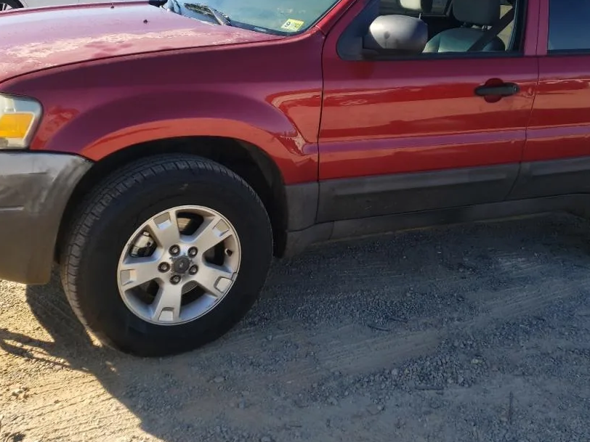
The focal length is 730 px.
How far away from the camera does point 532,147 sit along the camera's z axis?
395cm

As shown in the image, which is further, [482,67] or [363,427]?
[482,67]

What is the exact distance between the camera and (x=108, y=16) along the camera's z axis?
3.68 meters

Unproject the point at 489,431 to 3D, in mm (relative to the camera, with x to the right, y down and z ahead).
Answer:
(782, 844, 2969)

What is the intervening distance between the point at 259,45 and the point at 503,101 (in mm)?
1384

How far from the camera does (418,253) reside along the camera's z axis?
463 cm

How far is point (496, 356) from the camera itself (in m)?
3.52

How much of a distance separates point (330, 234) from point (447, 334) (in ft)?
2.56

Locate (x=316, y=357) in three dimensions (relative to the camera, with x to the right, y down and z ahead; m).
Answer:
(0.10, 0.62, 3.39)

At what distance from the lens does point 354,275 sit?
168 inches

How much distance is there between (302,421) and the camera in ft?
9.69

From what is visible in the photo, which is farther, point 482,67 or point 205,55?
point 482,67

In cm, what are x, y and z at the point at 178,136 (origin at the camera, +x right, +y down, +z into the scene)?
(-48, -35, 301)

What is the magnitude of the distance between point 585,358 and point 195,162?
2.12m

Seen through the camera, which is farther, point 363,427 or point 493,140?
point 493,140

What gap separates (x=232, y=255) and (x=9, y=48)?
1288mm

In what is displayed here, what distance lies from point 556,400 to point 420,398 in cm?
61

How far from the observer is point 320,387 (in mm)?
3175

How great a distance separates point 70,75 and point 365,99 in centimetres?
131

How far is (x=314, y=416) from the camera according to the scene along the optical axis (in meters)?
2.99

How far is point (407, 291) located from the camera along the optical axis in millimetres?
4107
